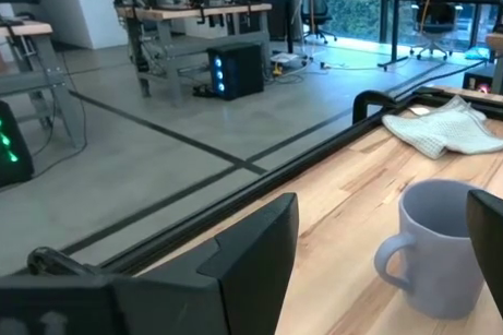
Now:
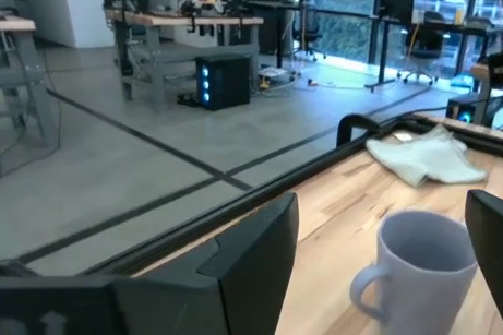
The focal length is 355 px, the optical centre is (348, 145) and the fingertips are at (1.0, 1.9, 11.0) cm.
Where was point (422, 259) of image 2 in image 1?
[446, 225]
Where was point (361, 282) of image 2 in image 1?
[385, 252]
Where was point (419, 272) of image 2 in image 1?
[444, 239]
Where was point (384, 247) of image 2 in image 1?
[407, 216]
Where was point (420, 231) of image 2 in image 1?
[443, 199]
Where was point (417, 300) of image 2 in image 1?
[442, 268]
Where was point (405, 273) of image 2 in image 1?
[430, 241]
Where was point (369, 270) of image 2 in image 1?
[392, 240]
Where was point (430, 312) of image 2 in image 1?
[456, 280]
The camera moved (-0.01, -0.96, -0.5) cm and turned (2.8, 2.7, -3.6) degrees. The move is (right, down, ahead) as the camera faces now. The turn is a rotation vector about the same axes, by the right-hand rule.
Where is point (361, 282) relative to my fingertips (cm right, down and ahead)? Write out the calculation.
Match in image 1: (385, 252)
Lens distortion: small, but the point shifts too little to triangulate reliably
Depth ≈ 28.2 cm
Right of the camera = (x - centre x) × depth / focal length = (361 - 348) × 28.2 / 355 = 1.0 cm
Down from the camera = (y - centre y) × depth / focal length = (282 - 145) × 28.2 / 355 = 10.9 cm
From the fingertips = (right, down, depth) - fingertips = (1.0, 10.9, 28.2) - (1.0, 1.9, 11.0) = (0.0, 9.0, 17.2) cm
Between the fingers? no
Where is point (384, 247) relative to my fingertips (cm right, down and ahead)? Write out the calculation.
Match in image 1: (407, 216)
Lens distortion: small
With the camera's turn undone = (407, 216) rotated by (-2.8, -2.7, 3.6) degrees = (385, 237)
Disparity in y = 237 - 247 = -10 px
Pixels from centre = 237 - 145 = 92 px
Depth = (focal length × move down - pixels from centre × move ahead) / disparity = (355 × (-0.96) - 92 × (-0.5)) / (-10) = (-340.8 - (-46)) / (-10) = -294.8 / (-10) = 29.5 cm
Right of the camera = (x - centre x) × depth / focal length = (384 - 348) × 29.5 / 355 = 3.0 cm
Down from the camera = (y - centre y) × depth / focal length = (247 - 145) × 29.5 / 355 = 8.5 cm
From the fingertips = (right, down, depth) - fingertips = (3.0, 8.5, 29.5) - (1.0, 1.9, 11.0) = (2.0, 6.6, 18.5) cm
Between the fingers? no
